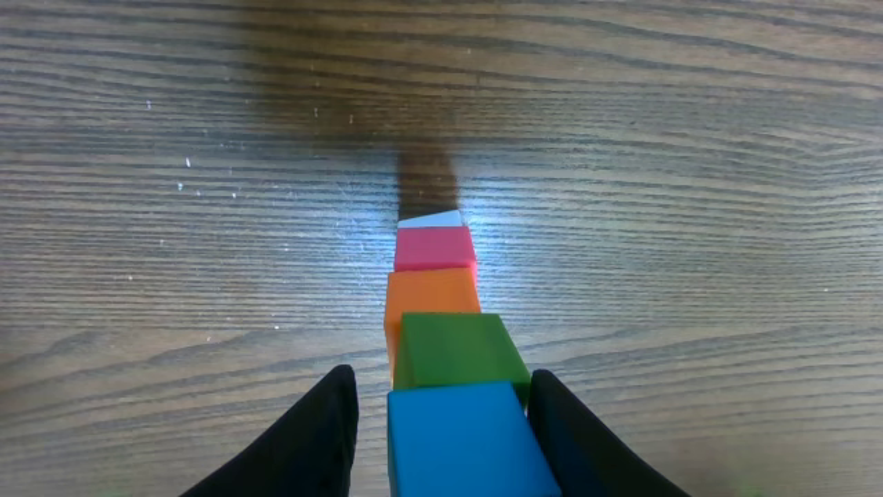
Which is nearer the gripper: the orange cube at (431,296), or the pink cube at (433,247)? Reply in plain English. Closest is the orange cube.
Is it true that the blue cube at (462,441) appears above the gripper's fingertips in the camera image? No.
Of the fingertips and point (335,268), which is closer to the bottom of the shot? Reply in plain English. The fingertips are closer to the bottom edge than point (335,268).
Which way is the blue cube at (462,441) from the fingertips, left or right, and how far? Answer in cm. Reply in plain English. Maybe 0.4cm right.
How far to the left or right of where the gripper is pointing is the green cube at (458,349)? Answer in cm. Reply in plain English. Estimate: 0.3cm right.
